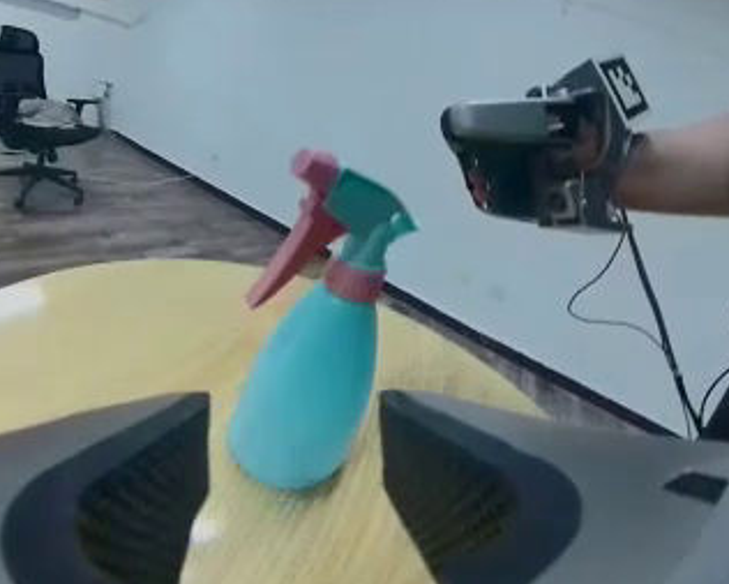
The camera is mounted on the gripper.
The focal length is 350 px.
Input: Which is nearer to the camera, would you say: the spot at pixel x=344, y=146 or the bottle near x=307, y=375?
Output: the bottle near x=307, y=375
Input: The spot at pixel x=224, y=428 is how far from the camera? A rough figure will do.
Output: 26 cm
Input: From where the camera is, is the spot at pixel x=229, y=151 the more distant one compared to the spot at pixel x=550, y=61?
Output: yes
